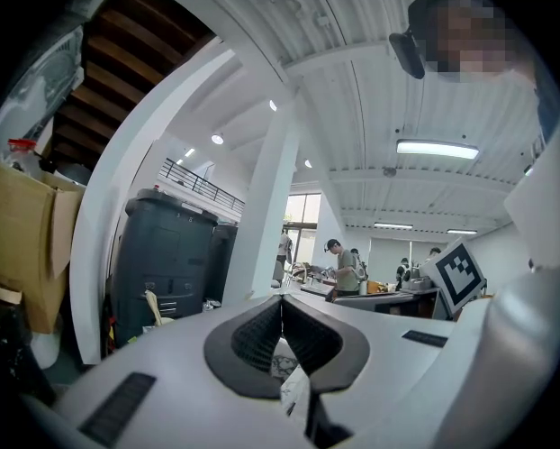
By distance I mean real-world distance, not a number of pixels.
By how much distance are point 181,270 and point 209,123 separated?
5.660m

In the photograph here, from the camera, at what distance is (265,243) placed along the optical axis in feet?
2.704

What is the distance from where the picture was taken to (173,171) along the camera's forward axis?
423.8 cm

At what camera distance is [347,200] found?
346.6cm

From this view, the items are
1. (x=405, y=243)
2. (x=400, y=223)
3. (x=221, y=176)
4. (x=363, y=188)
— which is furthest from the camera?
(x=221, y=176)

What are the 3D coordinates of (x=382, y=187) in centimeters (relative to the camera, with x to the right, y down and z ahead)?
(219.3, -79.5, 247.6)

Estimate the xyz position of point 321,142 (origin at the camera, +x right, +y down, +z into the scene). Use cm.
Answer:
(63.2, -125.4, 183.8)

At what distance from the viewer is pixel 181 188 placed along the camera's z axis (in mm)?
4608

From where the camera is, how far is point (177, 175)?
448.4 centimetres

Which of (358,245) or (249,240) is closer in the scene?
(249,240)

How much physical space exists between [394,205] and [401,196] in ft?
1.745

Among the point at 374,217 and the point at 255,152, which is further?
the point at 255,152

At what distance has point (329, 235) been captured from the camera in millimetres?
5604

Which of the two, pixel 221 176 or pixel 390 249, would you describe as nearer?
pixel 390 249

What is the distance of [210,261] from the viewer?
1146 mm

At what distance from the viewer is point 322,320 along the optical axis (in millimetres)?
63

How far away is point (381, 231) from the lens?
4783 mm

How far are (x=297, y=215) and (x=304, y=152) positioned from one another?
4.968 m

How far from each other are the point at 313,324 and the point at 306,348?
2.3 centimetres

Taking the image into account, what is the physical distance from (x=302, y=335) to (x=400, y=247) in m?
6.423

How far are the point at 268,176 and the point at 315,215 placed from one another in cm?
565.3

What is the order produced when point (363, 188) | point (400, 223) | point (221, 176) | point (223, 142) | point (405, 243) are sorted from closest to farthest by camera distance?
point (363, 188) → point (400, 223) → point (405, 243) → point (223, 142) → point (221, 176)

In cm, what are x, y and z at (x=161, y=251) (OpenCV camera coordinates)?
(-61.7, 14.1, 56.9)
